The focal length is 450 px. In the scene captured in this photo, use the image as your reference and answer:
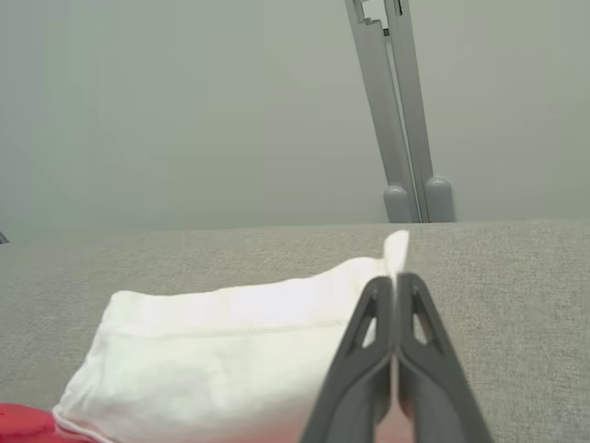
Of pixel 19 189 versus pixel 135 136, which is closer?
pixel 135 136

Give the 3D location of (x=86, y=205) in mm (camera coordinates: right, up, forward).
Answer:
(-404, 30, 976)

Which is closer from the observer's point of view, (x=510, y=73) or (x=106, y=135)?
(x=510, y=73)

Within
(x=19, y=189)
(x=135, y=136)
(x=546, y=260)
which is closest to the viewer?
(x=546, y=260)

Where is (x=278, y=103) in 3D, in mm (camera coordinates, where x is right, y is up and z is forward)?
(-20, 169, 673)

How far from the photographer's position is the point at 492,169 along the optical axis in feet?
1.970

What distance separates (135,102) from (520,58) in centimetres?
57.8

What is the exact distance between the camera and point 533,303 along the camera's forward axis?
0.238 meters

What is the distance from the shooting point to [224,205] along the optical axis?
82.7 cm

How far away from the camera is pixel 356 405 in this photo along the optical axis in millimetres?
69

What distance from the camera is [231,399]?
127 mm

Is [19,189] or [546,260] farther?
[19,189]

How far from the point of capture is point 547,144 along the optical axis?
1.801 ft

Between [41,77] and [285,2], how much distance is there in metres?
0.463

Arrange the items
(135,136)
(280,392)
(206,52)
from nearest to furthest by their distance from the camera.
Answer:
1. (280,392)
2. (206,52)
3. (135,136)

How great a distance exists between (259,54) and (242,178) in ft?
0.686

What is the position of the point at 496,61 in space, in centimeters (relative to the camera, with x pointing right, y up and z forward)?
(24.5, 19.7, 52.3)

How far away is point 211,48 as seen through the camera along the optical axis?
66.4 cm

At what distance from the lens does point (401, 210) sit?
0.681m

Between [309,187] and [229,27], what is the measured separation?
25.1 cm

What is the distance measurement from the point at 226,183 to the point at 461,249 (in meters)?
0.545

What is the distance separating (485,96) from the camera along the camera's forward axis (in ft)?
1.812

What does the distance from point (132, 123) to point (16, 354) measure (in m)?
0.517
